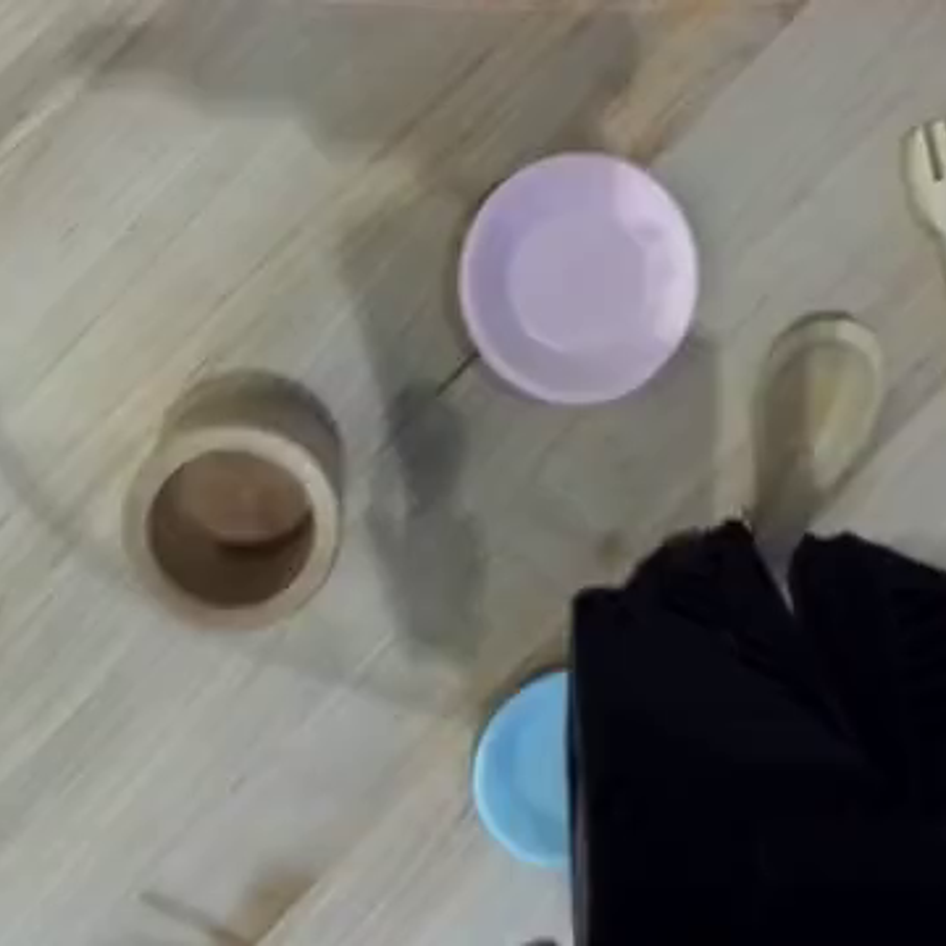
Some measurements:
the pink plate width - 7.9 cm
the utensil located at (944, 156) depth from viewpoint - 33.4 cm
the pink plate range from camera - 31.8 cm
